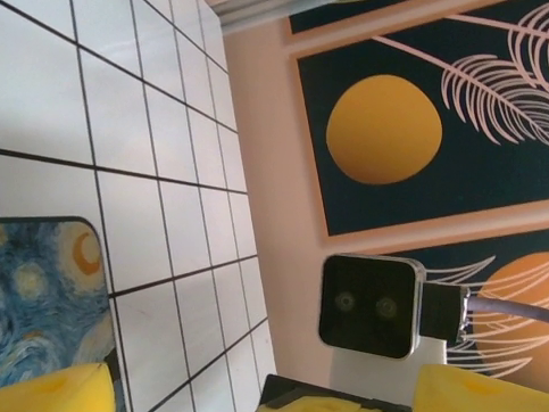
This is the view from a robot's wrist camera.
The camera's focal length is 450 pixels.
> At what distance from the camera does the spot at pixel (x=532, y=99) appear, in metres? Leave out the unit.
0.686
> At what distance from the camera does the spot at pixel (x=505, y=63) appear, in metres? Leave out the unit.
0.697
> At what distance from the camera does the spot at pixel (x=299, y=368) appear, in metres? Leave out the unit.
0.735
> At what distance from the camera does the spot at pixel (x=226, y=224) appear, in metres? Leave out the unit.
0.611
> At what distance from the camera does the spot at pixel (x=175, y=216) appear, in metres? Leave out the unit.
0.466
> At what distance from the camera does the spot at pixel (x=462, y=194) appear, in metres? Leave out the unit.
0.705
